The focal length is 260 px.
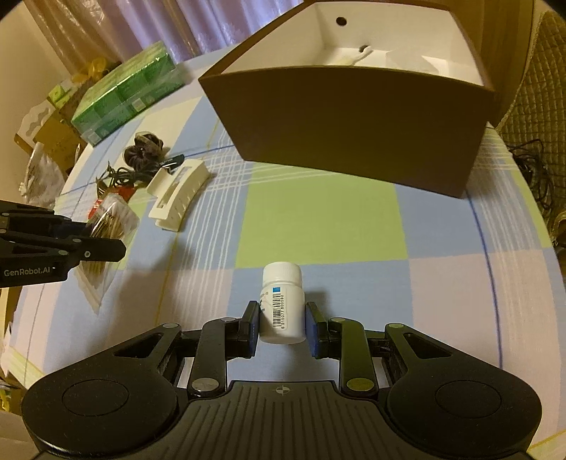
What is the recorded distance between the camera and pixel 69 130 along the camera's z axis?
846 mm

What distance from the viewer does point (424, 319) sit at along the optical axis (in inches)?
6.74

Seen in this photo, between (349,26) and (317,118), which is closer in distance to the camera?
(317,118)

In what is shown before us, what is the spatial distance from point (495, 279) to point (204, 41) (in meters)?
1.659

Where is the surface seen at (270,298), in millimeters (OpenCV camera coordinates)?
(-6, 27, 135)

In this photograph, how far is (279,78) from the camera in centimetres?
17.5

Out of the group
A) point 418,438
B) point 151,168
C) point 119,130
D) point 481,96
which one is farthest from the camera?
point 119,130

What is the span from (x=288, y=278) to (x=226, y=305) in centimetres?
9.8

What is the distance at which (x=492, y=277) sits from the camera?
165 millimetres

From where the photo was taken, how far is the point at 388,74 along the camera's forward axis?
5.39 inches

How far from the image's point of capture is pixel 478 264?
0.175m

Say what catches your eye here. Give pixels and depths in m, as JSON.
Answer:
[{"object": "white bottle", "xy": [283, 304], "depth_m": 0.132}]

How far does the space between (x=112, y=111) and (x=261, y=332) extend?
0.582 m

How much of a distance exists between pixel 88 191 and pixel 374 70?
48.8cm

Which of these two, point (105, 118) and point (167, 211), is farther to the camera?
point (105, 118)

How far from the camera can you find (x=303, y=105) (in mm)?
193

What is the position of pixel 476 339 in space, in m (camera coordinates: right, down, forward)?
(0.146, 0.070, 0.151)

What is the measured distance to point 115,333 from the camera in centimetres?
23.1
